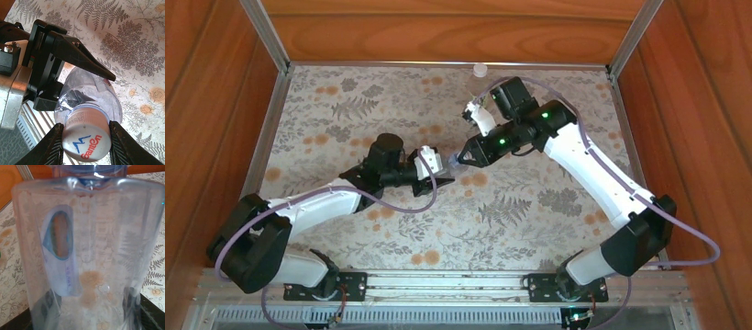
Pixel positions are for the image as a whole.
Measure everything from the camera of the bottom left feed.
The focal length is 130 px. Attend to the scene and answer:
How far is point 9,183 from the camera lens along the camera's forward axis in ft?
2.125

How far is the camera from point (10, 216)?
519 mm

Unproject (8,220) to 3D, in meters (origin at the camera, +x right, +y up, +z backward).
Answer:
(-0.270, 0.100, -0.504)

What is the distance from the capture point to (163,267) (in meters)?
0.248

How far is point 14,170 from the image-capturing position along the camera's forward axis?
2.188 feet

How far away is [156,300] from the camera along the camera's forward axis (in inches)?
8.46

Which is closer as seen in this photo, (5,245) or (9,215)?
(5,245)

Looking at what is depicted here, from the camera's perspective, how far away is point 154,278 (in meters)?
0.239

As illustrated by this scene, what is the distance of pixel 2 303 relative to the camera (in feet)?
0.930

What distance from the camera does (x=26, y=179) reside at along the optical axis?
722 millimetres

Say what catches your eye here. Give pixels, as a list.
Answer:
- clear tinted bottle [93, 268]

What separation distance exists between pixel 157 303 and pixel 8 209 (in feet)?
1.994

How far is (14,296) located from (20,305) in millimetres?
29

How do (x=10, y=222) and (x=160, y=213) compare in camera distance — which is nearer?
(x=160, y=213)

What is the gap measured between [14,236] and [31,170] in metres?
0.457

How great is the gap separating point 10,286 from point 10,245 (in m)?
0.145

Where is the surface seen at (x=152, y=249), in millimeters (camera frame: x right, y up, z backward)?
(148, -3, -276)

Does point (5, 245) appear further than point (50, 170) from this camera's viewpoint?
No
